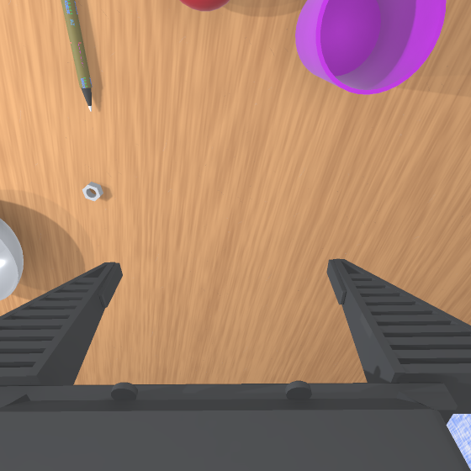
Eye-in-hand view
Tell me the sideways distance I'd have to cover to line up with the marker at <77, 49>. [inches] Left by 5.9 inches
Tell me the sideways distance I'd have to cover to line up with the point at <464, 78>. [inches] Right by 9.1 inches
Tell me the sideways distance I'd have to cover to line up with the point at <51, 182>. [inches] Left by 8.9 inches
Tell me the sideways distance I'd have to cover to line up with the nut at <90, 194>. [inches] Left by 7.0 inches
